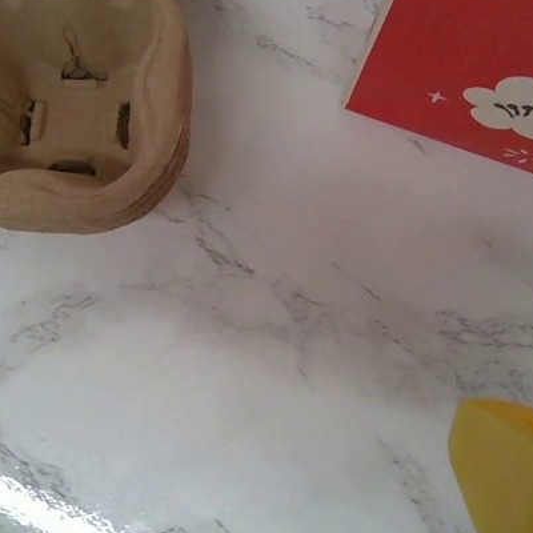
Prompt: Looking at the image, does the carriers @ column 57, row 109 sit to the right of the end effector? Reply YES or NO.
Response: NO

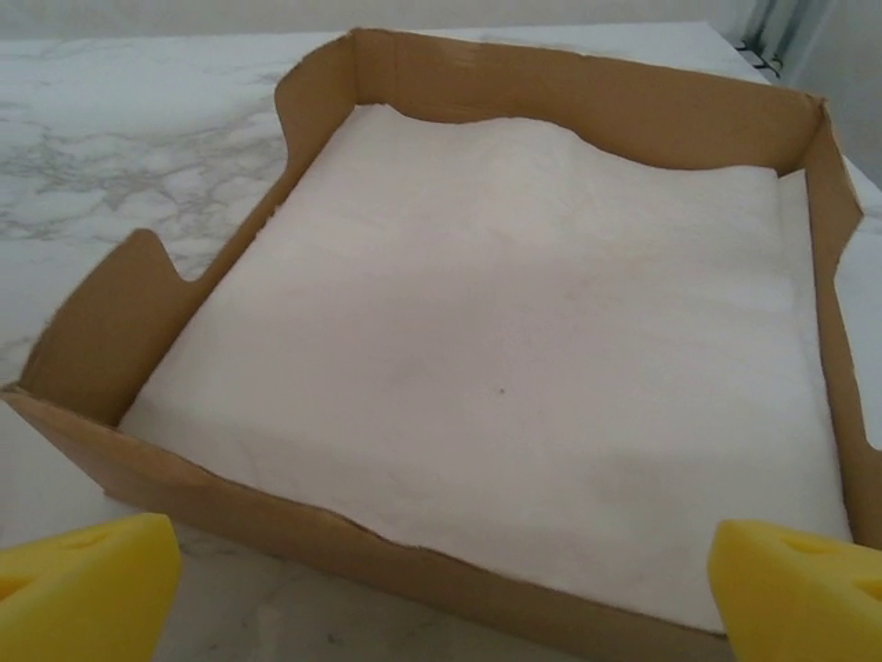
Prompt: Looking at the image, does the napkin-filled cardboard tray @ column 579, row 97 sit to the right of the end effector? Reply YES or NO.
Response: YES

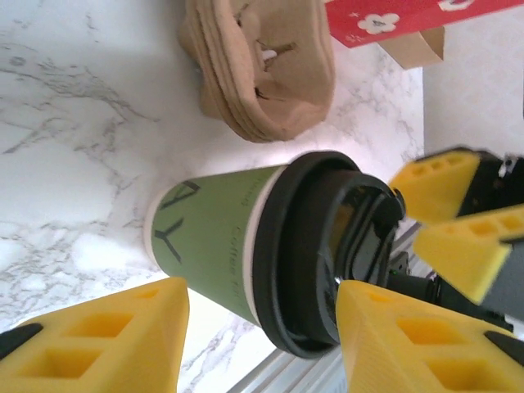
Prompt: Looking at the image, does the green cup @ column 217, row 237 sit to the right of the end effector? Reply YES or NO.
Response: NO

